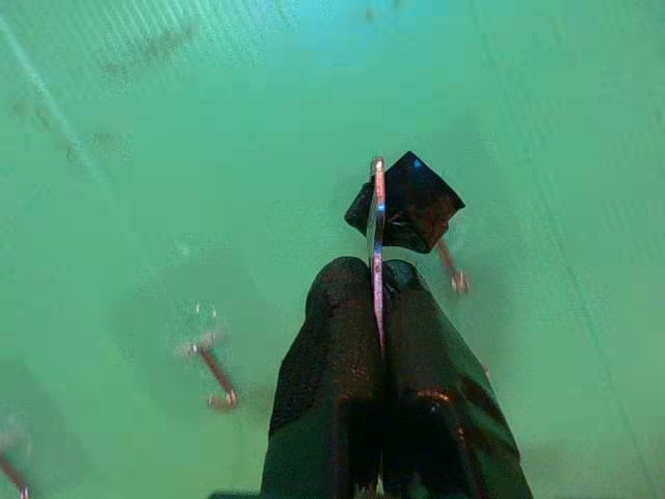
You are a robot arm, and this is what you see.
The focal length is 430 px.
Along the camera's viewing axis, the spot at pixel 151,215 is 13.5 cm out.
Between the spot at pixel 577,114 and the keys at pixel 401,202, the greater distance from the camera belongs to the spot at pixel 577,114.
The direct distance between the keys at pixel 401,202 and the spot at pixel 316,42 works out to 5.8 cm.
Between the spot at pixel 577,114 and the spot at pixel 114,346, the distance is 16.8 cm.
From where the picture was taken, the spot at pixel 114,346 is about 14.4 cm away.
